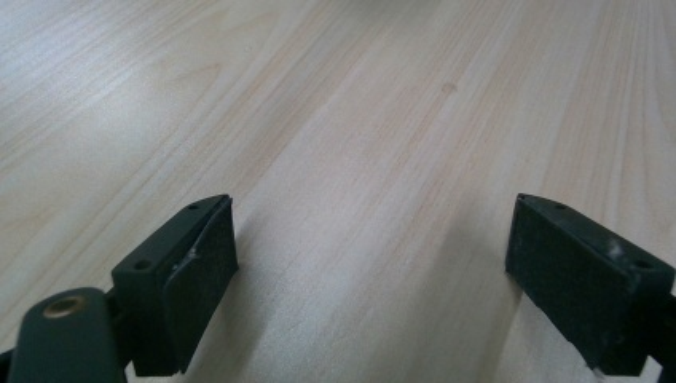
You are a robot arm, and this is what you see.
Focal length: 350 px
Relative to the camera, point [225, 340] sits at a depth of 9.5cm.
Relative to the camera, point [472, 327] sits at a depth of 9.7cm.
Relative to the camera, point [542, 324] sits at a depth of 9.7cm.
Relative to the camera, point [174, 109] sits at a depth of 13.5cm.
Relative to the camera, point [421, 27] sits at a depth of 15.8cm.
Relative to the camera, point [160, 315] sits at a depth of 6.0cm.
